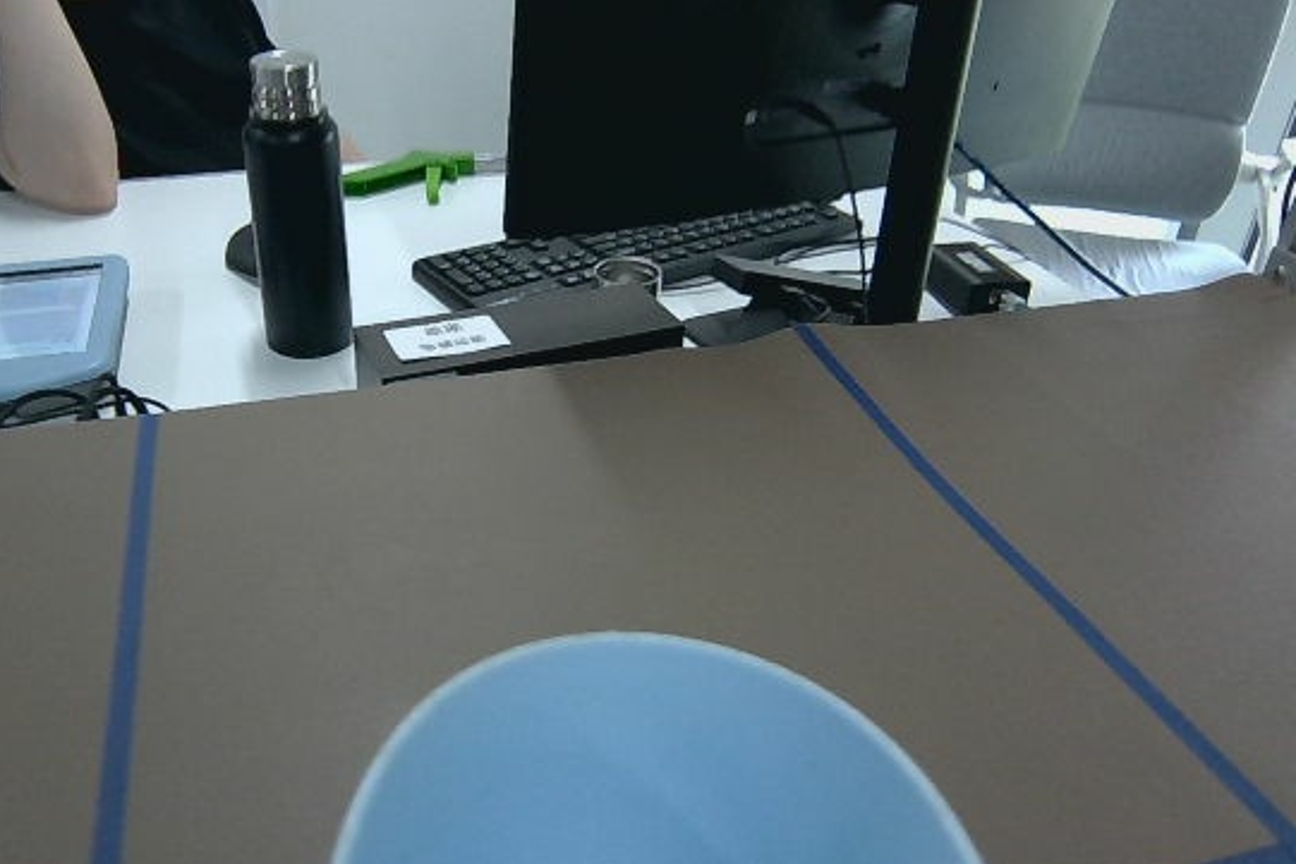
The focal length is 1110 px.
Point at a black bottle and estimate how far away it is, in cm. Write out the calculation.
Position in the image: (293, 132)
Opposite edges: (284, 50), (307, 356)
Size in the image = √((307 − 284)² + (356 − 50)²) = 307 px
Physical size ≈ 23.0 cm
Depth = focal length × physical size / size in the image = 1110 × 23.0 / 307 = 83.2 cm
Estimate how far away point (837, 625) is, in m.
0.477
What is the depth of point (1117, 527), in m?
0.538
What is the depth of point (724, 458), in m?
0.586
